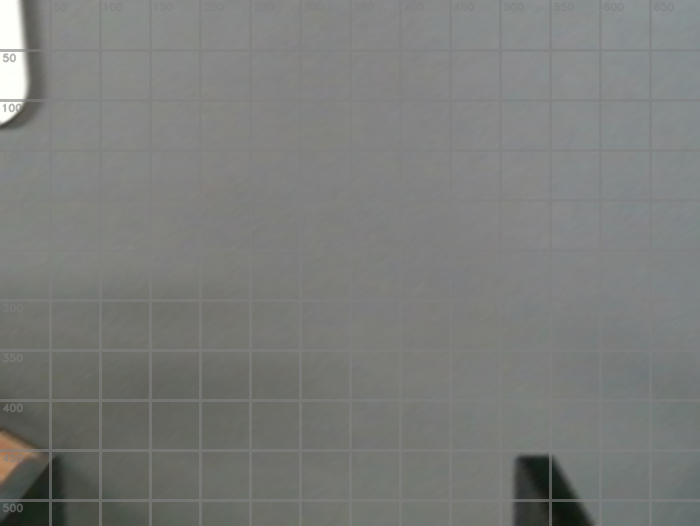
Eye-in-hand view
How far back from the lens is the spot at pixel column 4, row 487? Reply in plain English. Close to 12.8 cm.
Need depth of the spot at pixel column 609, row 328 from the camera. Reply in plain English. Close to 58.7 cm.
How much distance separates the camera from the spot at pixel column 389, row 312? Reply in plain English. Its depth is about 58.8 cm.
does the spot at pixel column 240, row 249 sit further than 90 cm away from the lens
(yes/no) no
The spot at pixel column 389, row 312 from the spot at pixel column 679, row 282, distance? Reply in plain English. Roughly 21.6 cm.
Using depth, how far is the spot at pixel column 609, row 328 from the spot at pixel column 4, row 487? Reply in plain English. Around 52.4 cm, point to point.
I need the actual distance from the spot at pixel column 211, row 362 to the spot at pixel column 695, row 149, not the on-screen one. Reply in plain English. Close to 39.4 cm.
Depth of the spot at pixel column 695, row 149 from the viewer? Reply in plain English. It's roughly 55.2 cm from the lens.
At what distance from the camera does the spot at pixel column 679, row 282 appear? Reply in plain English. I'd estimate 57.6 cm.
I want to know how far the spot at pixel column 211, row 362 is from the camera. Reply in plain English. The spot at pixel column 211, row 362 sits about 60.1 cm away.
